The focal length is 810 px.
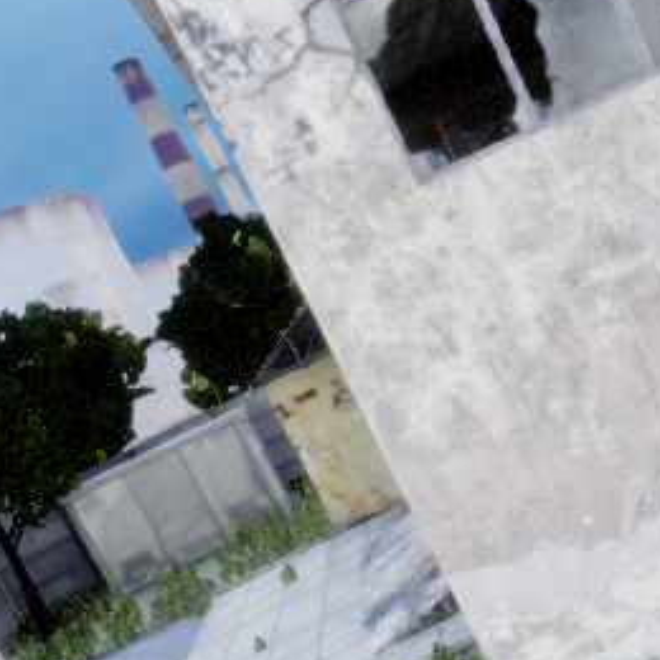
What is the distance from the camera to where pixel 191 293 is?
30531 millimetres

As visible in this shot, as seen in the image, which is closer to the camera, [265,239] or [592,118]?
[592,118]

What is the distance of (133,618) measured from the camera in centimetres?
2111

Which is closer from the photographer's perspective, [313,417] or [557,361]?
[557,361]

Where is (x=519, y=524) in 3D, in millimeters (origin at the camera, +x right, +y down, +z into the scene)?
(1324, 1353, 5437)

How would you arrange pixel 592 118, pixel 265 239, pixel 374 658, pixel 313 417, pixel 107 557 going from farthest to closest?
pixel 265 239 → pixel 107 557 → pixel 313 417 → pixel 374 658 → pixel 592 118

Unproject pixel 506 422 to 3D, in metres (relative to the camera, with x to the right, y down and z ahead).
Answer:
(1.23, 0.64, 5.42)

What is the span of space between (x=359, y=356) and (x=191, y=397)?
3371 centimetres

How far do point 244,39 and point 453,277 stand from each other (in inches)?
78.6

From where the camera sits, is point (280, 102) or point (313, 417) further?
point (313, 417)

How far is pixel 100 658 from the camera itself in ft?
65.3

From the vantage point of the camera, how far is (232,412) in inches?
1022

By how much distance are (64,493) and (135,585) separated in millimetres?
3390

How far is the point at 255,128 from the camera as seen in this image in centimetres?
542

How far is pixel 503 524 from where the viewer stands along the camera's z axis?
5.44 m

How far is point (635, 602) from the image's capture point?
5430 millimetres

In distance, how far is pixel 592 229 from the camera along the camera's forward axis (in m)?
5.37

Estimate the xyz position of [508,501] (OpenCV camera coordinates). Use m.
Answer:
(1.25, 1.19, 5.43)

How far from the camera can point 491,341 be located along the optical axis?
5410 millimetres

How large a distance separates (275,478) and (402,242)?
21.8 metres

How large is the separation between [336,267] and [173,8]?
1.87 metres

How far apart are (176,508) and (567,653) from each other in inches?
814

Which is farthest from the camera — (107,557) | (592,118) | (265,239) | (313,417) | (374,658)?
(265,239)
